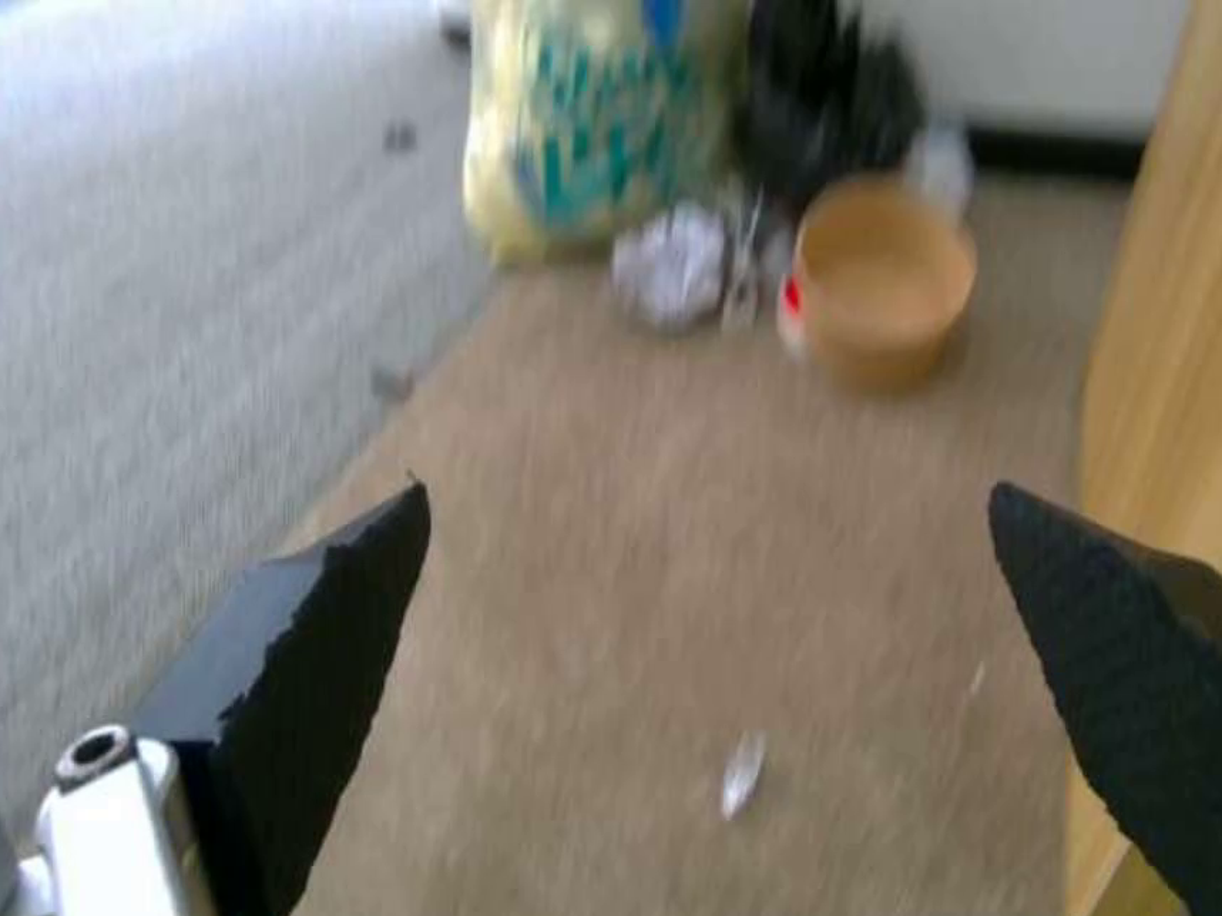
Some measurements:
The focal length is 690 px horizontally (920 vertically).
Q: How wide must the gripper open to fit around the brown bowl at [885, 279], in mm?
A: Roughly 141 mm.
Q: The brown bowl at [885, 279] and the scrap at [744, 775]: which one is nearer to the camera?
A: The scrap.
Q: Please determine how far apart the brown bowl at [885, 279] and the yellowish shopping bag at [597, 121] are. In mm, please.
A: Roughly 294 mm.
